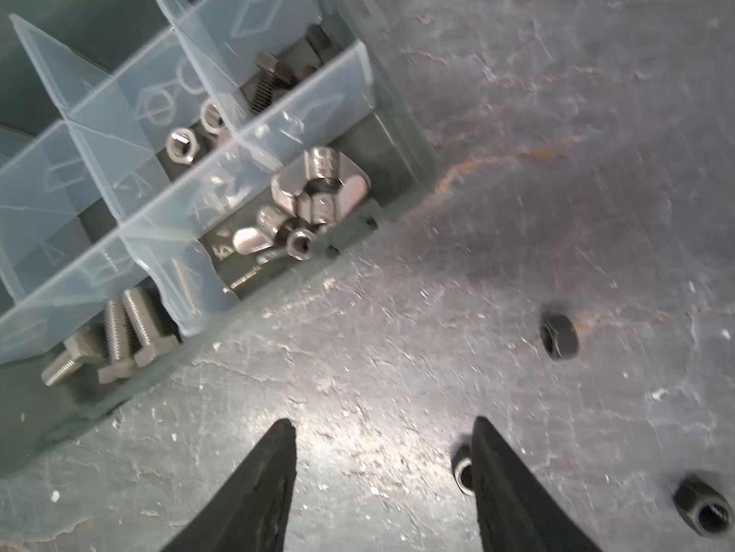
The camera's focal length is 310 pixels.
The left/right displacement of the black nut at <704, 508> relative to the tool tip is 17 centimetres to the right.
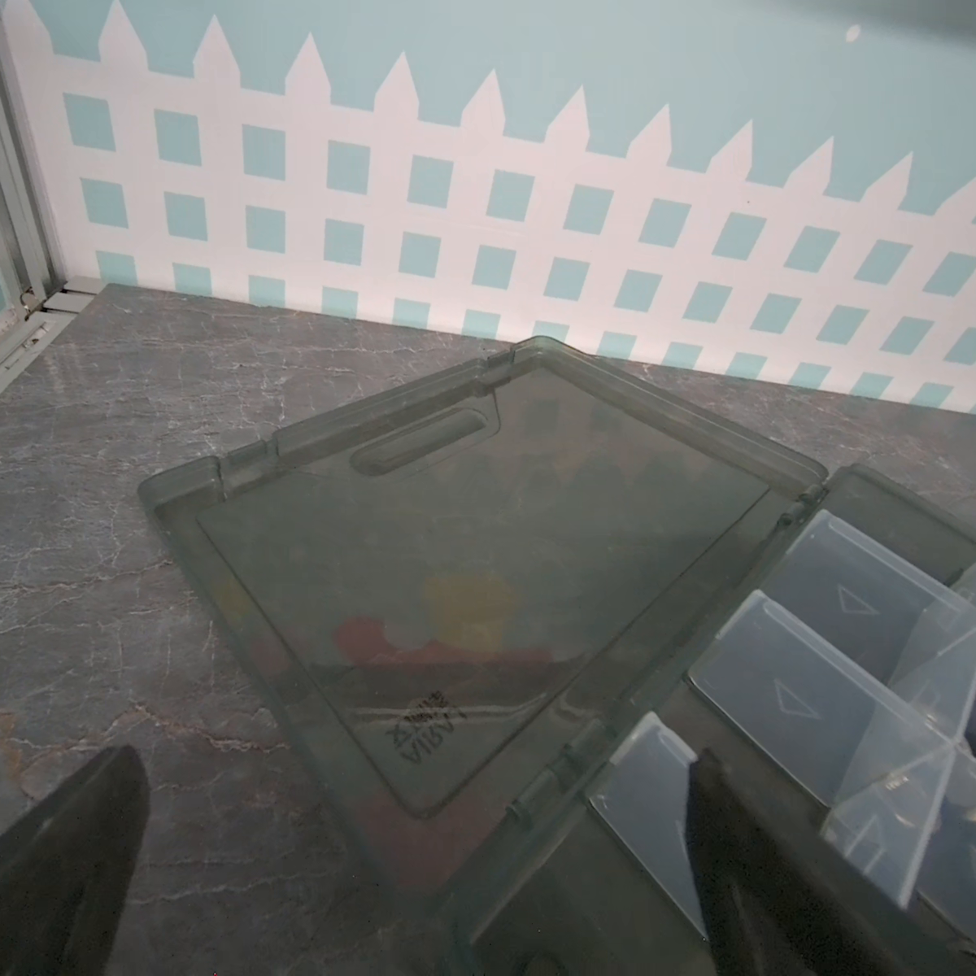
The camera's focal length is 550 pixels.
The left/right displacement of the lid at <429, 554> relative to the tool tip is 1 centimetre to the right.
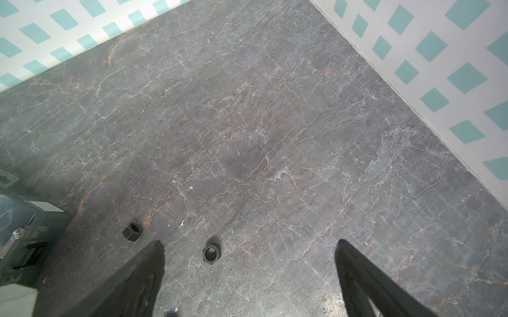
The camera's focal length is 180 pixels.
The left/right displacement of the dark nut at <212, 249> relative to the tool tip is 5 centimetres to the left.
